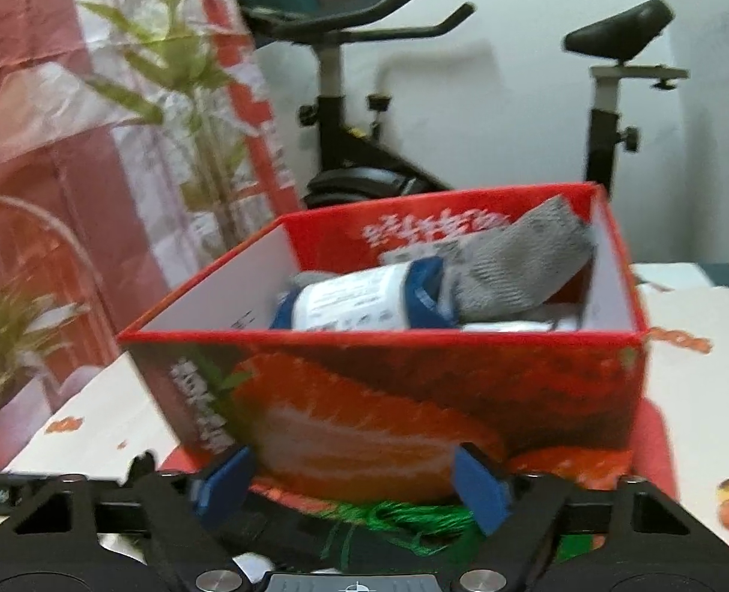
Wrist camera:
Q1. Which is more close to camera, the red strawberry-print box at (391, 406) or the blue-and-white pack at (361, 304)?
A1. The red strawberry-print box is closest.

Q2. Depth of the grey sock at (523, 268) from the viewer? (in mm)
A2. About 313 millimetres.

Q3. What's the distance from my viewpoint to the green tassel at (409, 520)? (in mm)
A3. 219 millimetres from the camera.

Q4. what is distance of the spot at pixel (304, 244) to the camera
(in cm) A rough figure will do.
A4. The camera is 45 centimetres from the spot at pixel (304, 244).

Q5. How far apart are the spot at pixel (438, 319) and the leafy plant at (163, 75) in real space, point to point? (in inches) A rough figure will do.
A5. About 25 inches, straight-line.

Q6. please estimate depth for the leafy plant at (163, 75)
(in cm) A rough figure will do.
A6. I'd say 63 centimetres.

